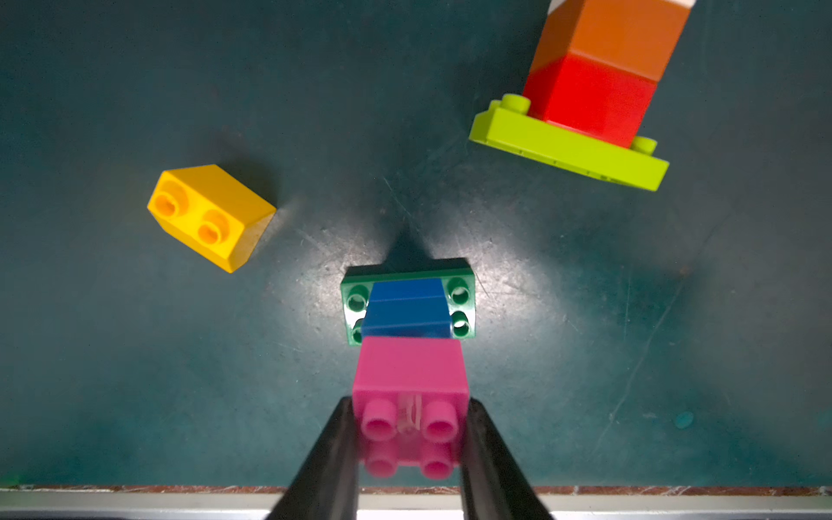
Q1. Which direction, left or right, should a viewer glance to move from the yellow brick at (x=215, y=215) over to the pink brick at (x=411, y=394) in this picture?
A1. Right.

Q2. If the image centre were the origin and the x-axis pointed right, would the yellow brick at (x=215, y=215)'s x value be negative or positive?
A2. Negative.

